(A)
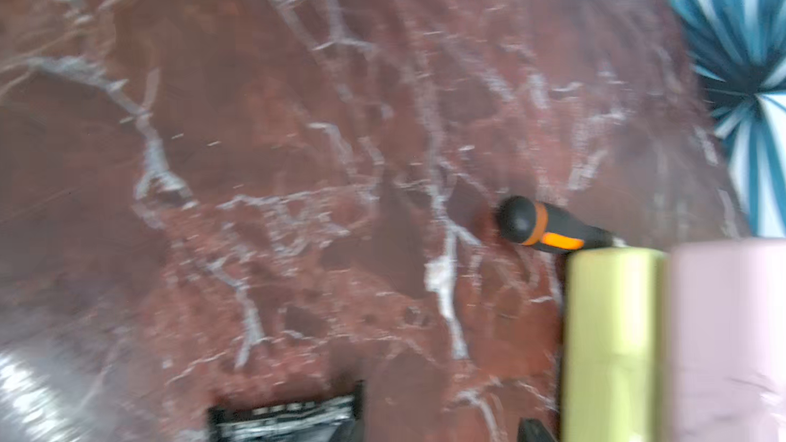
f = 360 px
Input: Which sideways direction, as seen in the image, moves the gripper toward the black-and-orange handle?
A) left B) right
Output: B
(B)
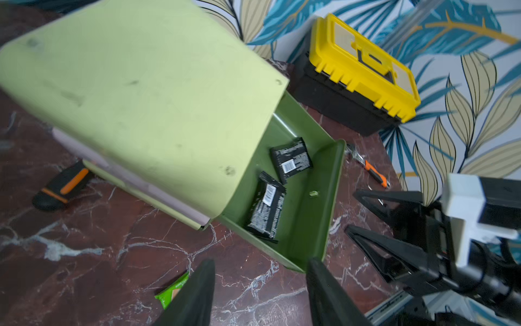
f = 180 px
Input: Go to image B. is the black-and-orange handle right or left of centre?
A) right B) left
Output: B
